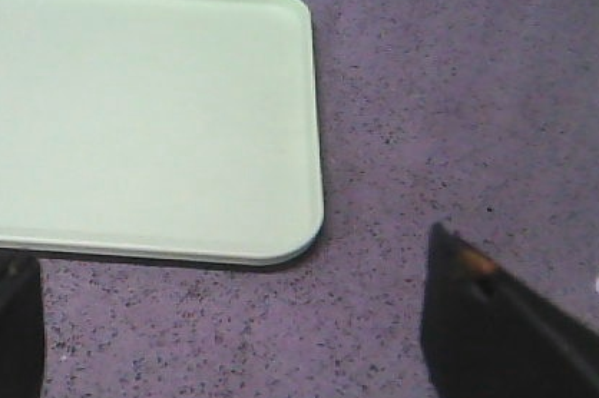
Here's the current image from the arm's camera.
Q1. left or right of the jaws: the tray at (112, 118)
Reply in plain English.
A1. My answer: left.

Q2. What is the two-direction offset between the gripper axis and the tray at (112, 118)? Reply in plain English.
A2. You'd move 6.7 cm to the left and 8.5 cm down.

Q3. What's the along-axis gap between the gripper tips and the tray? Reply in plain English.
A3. I'd say 29.6 cm.

